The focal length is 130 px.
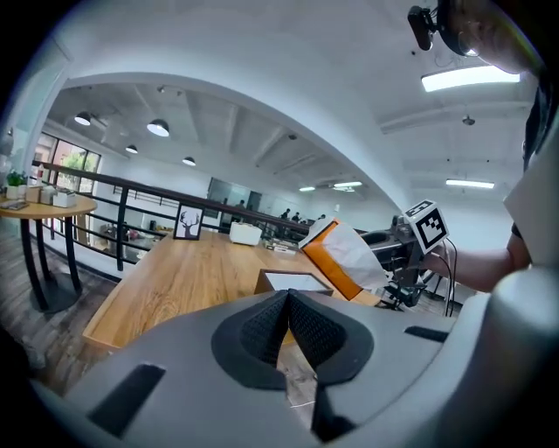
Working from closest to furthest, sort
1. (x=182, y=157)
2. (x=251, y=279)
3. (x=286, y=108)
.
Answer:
(x=251, y=279), (x=286, y=108), (x=182, y=157)

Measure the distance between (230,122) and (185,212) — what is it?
15.108 ft

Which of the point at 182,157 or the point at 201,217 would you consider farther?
the point at 182,157

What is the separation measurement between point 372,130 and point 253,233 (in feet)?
9.901

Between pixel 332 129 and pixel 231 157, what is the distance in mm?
5486

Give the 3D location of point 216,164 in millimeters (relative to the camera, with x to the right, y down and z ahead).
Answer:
(-3168, -2691, 5450)

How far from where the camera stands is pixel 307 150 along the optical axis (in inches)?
164.96

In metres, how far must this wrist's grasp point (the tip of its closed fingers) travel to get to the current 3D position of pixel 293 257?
0.896

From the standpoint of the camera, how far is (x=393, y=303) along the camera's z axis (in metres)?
1.607

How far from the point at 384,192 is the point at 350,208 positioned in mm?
2949

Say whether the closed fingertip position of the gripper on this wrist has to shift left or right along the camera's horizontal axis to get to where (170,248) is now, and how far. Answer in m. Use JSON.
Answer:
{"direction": "left", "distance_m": 0.534}

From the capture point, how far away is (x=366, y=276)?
0.662 ft

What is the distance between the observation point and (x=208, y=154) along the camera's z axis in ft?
16.930

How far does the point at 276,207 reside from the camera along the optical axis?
678.6cm

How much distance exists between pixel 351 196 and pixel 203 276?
6.122m

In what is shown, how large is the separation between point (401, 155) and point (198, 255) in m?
4.523

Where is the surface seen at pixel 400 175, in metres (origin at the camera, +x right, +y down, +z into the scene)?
(3.227, -1.328, 2.880)

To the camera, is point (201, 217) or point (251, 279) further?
point (201, 217)

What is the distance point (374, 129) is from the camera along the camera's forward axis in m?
2.096

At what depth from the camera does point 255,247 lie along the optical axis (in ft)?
3.196

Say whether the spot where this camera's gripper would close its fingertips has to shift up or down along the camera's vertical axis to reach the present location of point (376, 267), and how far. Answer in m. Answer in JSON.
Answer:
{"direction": "down", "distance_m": 0.022}

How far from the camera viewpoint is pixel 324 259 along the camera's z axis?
0.761ft

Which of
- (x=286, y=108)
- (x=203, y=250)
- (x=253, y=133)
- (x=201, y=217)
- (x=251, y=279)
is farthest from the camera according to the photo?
(x=253, y=133)

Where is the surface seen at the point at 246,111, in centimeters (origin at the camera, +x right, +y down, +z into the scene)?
(-107.0, -314.9, 301.6)

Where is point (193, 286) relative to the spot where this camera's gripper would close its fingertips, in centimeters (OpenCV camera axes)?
(-28.2, 13.8, 22.0)

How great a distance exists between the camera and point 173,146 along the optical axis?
4232 millimetres

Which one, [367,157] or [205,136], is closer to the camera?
[367,157]
